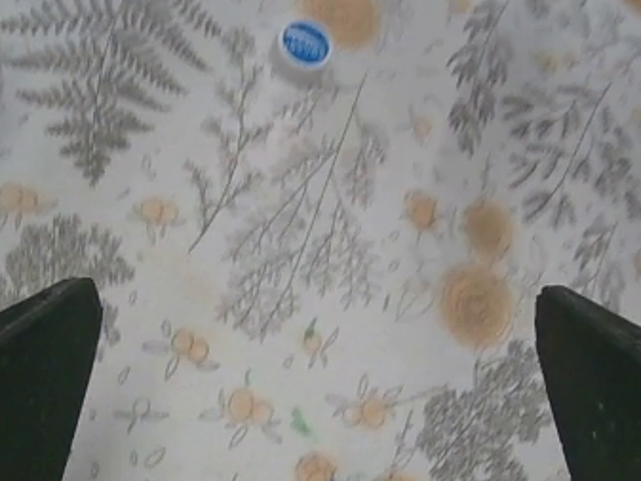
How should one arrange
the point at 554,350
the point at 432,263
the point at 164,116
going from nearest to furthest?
the point at 554,350 < the point at 164,116 < the point at 432,263

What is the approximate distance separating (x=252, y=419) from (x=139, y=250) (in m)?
0.088

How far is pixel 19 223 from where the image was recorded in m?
0.315

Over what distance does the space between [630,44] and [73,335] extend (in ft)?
1.414

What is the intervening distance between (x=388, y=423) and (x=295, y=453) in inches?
1.81

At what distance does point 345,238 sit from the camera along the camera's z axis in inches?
14.24

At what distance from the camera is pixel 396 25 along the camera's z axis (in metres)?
0.409

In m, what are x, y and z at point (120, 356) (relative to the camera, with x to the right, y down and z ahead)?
(-0.083, 0.048, 0.313)

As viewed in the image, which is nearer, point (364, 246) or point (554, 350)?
point (554, 350)

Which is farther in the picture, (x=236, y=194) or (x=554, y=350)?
(x=236, y=194)

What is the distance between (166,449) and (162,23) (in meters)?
0.200

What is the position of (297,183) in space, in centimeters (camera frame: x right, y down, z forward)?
(-1.1, -2.8, 36.2)

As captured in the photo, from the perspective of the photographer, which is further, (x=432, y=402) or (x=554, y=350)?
(x=432, y=402)

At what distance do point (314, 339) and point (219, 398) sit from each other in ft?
0.166

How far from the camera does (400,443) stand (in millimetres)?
341

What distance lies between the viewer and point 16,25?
1.111 feet

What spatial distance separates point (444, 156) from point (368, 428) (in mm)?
147

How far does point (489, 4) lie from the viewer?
43.6 centimetres

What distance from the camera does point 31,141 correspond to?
32.6 cm

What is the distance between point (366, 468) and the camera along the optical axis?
333 mm

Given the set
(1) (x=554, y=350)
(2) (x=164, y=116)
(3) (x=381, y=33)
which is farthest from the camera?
(3) (x=381, y=33)

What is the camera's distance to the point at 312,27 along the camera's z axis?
1.224 feet

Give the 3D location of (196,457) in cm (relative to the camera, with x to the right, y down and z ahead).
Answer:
(-5.1, 8.9, 31.1)
